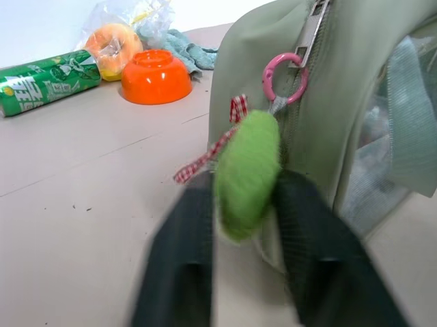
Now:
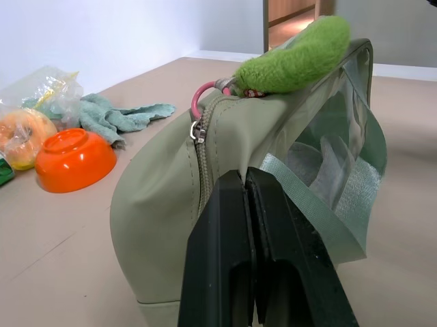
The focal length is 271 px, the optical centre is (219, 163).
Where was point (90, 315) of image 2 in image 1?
[163, 196]
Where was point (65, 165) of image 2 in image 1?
[148, 80]
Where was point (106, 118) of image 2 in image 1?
[187, 50]
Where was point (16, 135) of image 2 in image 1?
[110, 45]
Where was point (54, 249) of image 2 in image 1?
[133, 143]
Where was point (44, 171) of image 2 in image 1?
[128, 80]
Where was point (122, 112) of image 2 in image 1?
[202, 48]
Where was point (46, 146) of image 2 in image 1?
[135, 58]
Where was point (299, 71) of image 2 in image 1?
out of view
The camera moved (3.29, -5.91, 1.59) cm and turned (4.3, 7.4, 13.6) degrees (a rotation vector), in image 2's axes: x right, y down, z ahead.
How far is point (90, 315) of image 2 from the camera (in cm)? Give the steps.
Match in image 1: (163, 196)
Lens distortion: too large to triangulate
Depth by eye ≈ 20.5 cm
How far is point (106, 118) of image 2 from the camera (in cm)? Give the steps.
Match in image 1: (187, 50)
Lens distortion: small
Corrected for the turn = (187, 50) rotated by (-4.3, -7.4, -13.6) degrees = (129, 85)
Shift in y = 85 - 118 = -33 px
Pixels from centre = 85 - 163 = -78 px
Depth = (focal length · move down - pixels from centre · move ahead) / shift = (271 · (-5.91) - (-78) · 1.59) / (-33) = (-1601.61 - (-124.02)) / (-33) = -1477.59 / (-33) = 44.8 cm
